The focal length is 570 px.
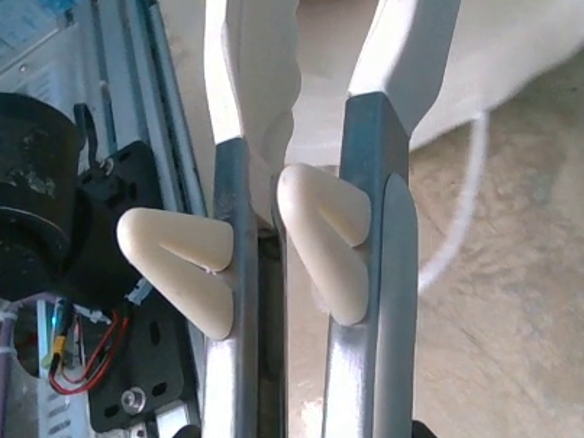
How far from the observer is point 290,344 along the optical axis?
0.303 metres

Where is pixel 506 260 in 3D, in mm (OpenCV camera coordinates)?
(103, 20, 272)

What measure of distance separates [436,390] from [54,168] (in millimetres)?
209

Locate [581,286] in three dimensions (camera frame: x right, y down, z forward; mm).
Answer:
(130, 30, 252)

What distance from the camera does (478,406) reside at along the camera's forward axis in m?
0.248

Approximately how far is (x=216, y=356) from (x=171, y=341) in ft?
0.833

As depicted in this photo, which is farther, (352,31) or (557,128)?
(352,31)

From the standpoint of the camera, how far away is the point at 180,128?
42.1 centimetres

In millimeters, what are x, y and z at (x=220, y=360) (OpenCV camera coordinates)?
(-11, 22, 86)

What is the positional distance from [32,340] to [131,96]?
0.659ft

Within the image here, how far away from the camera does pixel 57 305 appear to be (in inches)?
14.99

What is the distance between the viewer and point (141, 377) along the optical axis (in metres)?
0.326

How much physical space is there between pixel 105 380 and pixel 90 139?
18.8 cm

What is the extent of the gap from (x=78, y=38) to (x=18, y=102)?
28.4cm

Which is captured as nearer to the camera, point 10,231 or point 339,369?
point 339,369

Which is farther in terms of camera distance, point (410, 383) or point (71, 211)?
point (71, 211)

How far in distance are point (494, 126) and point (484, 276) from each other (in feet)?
0.277

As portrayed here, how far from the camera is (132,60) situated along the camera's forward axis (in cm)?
48.6

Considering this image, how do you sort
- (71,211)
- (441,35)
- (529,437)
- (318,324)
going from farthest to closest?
(318,324) → (71,211) → (529,437) → (441,35)

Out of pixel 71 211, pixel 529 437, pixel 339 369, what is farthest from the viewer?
pixel 71 211

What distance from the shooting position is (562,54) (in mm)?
306

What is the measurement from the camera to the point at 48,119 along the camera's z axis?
11.02 inches

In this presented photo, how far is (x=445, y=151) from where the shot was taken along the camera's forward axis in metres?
0.312
